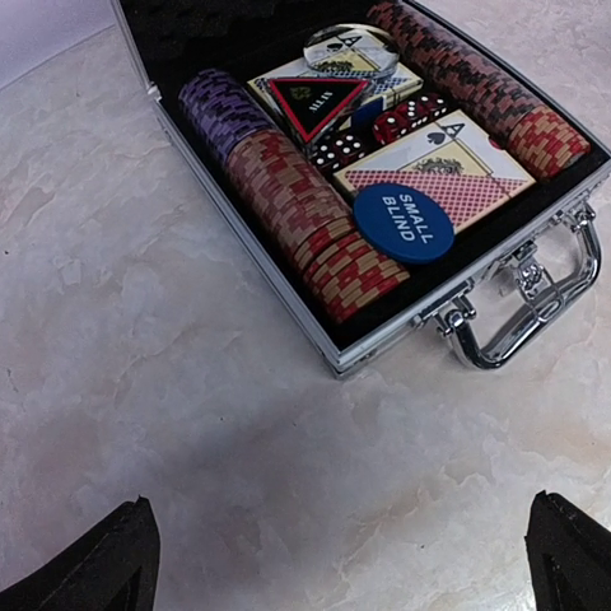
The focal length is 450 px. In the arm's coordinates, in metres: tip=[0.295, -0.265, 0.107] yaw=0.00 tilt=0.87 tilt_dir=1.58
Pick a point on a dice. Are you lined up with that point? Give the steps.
Dice: at (391, 126)
Where the gripper would land if it went straight down: (342, 512)
Error right in the picture ≈ 0.033 m
Error up in the picture ≈ 0.202 m
Picture right, in the arm's axes = (cos(yaw), sin(yaw)) = (cos(0.00), sin(0.00)) = (1.000, 0.000)
Picture up, in the arm's axes = (-sin(yaw), cos(yaw)) = (0.000, 1.000)
Move = error right × picture right + error up × picture up = 0.033 × (1.000, 0.000) + 0.202 × (0.000, 1.000) = (0.033, 0.202) m
Target = tip + move = (0.295, -0.265) + (0.033, 0.202) = (0.328, -0.063) m
Length of the move = √(0.033² + 0.202²) = 0.205 m
Lined up (within 0.02 m)? 0.205 ≥ 0.02, so no
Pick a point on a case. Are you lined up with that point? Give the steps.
Case: at (176, 37)
Where the gripper would land if it went straight down: (342, 512)
Error right in the picture ≈ -0.093 m
Error up in the picture ≈ 0.248 m
Picture right, in the arm's axes = (cos(yaw), sin(yaw)) = (cos(0.00), sin(0.00)) = (1.000, 0.000)
Picture up, in the arm's axes = (-sin(yaw), cos(yaw)) = (0.000, 1.000)
Move = error right × picture right + error up × picture up = -0.093 × (1.000, 0.000) + 0.248 × (0.000, 1.000) = (-0.093, 0.248) m
Target = tip + move = (0.295, -0.265) + (-0.093, 0.248) = (0.202, -0.017) m
Length of the move = √((-0.093)² + 0.248²) = 0.265 m
Lined up (within 0.02 m)? 0.265 ≥ 0.02, so no
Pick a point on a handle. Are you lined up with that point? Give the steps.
Handle: at (546, 298)
Where the gripper would land if it went straight down: (342, 512)
Error right in the picture ≈ 0.103 m
Error up in the picture ≈ 0.094 m
Picture right, in the arm's axes = (cos(yaw), sin(yaw)) = (cos(0.00), sin(0.00)) = (1.000, 0.000)
Picture up, in the arm's axes = (-sin(yaw), cos(yaw)) = (0.000, 1.000)
Move = error right × picture right + error up × picture up = 0.103 × (1.000, 0.000) + 0.094 × (0.000, 1.000) = (0.103, 0.094) m
Target = tip + move = (0.295, -0.265) + (0.103, 0.094) = (0.398, -0.171) m
Length of the move = √(0.103² + 0.094²) = 0.139 m
Lined up (within 0.02 m)? 0.139 ≥ 0.02, so no
